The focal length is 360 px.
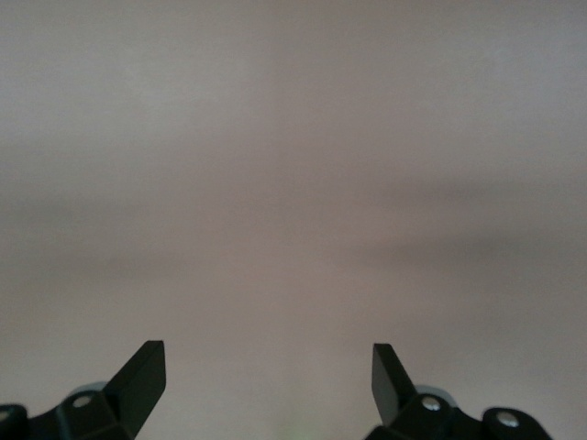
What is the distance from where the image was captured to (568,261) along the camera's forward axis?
0.518 meters

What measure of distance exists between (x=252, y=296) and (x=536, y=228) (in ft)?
1.418

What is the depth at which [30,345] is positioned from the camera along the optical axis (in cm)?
60.4

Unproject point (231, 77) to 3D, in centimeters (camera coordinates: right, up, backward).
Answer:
(-8.6, 19.4, -47.5)

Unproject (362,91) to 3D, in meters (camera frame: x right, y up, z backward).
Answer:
(0.089, 0.174, -0.473)

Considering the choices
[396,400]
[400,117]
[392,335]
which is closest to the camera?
[396,400]

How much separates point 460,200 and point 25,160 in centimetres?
63.8

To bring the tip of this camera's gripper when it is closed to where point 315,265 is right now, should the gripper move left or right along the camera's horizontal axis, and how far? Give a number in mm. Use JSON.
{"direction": "right", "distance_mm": 41}

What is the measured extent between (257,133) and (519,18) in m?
0.363

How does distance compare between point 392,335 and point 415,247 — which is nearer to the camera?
point 415,247

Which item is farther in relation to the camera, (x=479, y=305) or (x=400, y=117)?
(x=479, y=305)

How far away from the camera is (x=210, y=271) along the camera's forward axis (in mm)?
552

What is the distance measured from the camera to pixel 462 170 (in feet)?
1.619

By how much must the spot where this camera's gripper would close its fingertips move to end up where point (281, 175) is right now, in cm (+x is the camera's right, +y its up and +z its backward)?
(-1.0, 12.5, -34.3)

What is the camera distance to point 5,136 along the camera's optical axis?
510 mm

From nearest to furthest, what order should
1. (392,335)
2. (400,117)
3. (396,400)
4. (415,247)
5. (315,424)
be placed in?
(396,400)
(400,117)
(415,247)
(392,335)
(315,424)

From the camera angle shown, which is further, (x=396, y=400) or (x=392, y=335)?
(x=392, y=335)

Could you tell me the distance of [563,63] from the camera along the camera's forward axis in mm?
452

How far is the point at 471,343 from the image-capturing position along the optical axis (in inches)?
22.04

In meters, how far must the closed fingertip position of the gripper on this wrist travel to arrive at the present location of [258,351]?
0.452

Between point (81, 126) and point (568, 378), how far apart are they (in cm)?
84.2

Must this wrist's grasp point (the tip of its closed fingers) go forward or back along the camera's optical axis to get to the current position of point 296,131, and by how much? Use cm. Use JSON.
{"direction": "forward", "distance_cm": 32.6}

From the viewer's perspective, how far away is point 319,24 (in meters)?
0.454

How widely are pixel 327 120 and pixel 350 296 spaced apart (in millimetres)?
266

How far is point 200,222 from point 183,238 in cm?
3.8

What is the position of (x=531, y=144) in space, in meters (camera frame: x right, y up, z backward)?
(0.321, 0.105, -0.480)

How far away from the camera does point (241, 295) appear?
22.03 inches
